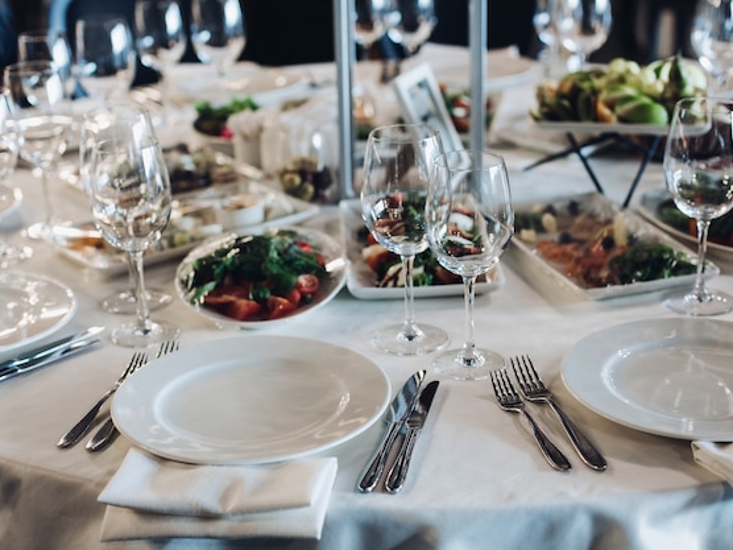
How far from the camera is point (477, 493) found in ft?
3.40

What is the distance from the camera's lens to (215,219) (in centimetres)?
186

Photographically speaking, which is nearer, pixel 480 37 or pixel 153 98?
pixel 480 37

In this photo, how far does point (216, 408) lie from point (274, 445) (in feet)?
0.44

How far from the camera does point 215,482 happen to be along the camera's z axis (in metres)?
1.03

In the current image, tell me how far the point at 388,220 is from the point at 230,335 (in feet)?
1.03

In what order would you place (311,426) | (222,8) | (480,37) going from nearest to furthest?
(311,426) → (480,37) → (222,8)

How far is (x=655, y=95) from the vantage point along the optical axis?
201 centimetres

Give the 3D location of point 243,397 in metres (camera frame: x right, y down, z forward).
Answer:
(-0.15, 0.15, 1.23)

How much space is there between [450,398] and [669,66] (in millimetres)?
1160

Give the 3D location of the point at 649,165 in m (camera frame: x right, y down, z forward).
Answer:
(0.60, -0.23, 2.14)

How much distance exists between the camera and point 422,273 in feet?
5.08

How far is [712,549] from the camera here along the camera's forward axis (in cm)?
108

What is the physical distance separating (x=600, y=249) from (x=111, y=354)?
797mm

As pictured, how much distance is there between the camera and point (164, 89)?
2.70 metres

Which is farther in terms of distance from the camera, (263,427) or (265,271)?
(265,271)

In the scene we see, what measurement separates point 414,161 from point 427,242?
0.35 feet

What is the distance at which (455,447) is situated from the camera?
113 centimetres

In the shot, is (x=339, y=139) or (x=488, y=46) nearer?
(x=339, y=139)

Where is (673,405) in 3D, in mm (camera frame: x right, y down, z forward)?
(357, 152, 1173)

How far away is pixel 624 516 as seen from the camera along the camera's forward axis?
102 centimetres

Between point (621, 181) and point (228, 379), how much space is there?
1097mm

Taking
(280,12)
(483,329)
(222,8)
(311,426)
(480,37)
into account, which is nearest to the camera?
(311,426)
